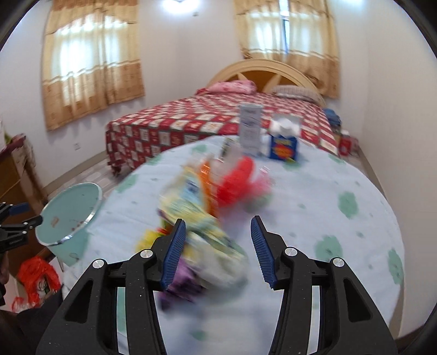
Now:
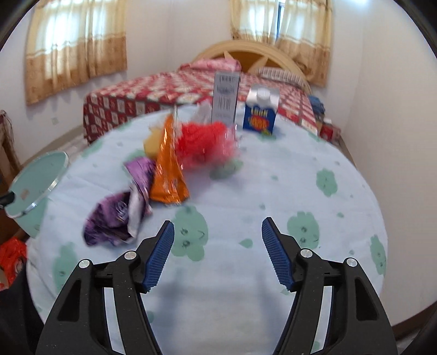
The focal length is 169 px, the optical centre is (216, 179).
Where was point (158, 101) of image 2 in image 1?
[182, 131]
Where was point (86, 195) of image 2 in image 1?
[128, 230]
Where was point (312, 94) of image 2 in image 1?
[326, 106]
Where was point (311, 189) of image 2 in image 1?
[334, 213]
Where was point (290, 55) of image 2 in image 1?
[301, 70]
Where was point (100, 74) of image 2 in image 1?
[119, 101]
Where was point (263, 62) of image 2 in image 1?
[276, 80]
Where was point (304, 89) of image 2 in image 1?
[319, 104]
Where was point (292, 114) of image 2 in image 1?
[311, 134]
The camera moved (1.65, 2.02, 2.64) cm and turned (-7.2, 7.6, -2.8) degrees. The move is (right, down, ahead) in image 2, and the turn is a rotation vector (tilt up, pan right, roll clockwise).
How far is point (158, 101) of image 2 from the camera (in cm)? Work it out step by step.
In image 1: (182, 131)
Lens distortion: too large to triangulate
Estimated depth ≈ 67.2 cm
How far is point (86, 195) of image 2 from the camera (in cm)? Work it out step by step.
In image 1: (128, 230)
Lens distortion: too large to triangulate
Estimated depth ≈ 18.3 cm
